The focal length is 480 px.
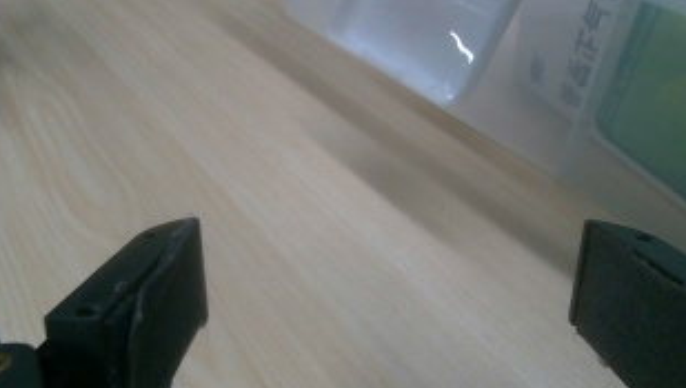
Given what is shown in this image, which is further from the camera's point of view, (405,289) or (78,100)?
(78,100)

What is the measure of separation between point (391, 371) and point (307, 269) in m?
0.053

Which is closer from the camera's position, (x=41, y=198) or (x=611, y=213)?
(x=611, y=213)

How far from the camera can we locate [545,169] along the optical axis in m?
0.207

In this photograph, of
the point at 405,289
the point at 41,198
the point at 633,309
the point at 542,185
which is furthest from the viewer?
the point at 41,198

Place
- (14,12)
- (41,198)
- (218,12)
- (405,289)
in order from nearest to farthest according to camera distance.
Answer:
(405,289)
(41,198)
(218,12)
(14,12)

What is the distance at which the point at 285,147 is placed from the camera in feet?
0.780

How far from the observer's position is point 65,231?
0.738 feet

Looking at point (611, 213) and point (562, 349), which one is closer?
point (562, 349)

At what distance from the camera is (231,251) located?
0.206m

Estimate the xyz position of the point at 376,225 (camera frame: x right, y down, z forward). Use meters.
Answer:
(0.014, 0.013, 0.204)

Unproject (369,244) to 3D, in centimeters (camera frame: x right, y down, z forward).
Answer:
(1.1, 2.1, 19.9)

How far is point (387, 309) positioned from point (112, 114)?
0.630 feet

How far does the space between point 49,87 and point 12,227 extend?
10.3cm

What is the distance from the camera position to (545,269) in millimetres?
183

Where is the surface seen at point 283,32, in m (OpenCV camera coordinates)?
(-0.036, -0.097, 0.293)

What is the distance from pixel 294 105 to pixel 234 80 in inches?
1.70

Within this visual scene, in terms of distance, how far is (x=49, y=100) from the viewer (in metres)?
0.284

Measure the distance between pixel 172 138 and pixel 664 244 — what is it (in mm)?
226

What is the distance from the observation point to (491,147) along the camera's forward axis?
0.727 feet

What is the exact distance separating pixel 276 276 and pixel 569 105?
0.129m

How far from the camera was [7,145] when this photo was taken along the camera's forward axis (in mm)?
266

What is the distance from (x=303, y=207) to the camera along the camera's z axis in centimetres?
21.4
